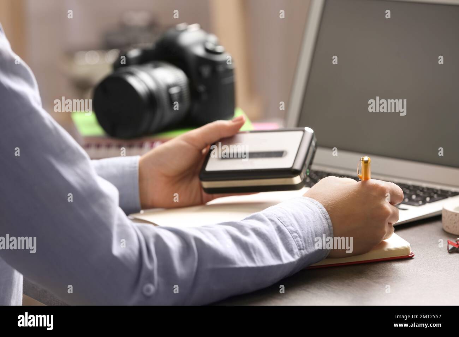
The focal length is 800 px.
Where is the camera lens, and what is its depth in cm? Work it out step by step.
Position in the image: (141, 99)
Opposite edges: (95, 112), (188, 86)
Size in pixels = sqrt((188 - 95)^2 + (112 - 86)^2) = 97 px
True size: about 12.3 cm
Distance from the camera = focal length * true size / size in pixels = 800 * 12.3 / 97 = 101.4 cm
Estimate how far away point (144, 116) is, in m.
1.002
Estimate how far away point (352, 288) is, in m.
0.644
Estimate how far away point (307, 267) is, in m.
0.678
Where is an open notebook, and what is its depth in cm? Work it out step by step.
Position in the image: (254, 206)
Opposite edges: (130, 215), (412, 254)
Size in pixels = sqrt((412 - 130)^2 + (254 - 215)^2) = 285 px
True size: about 27.6 cm
Distance from the camera = focal length * true size / size in pixels = 800 * 27.6 / 285 = 77.5 cm
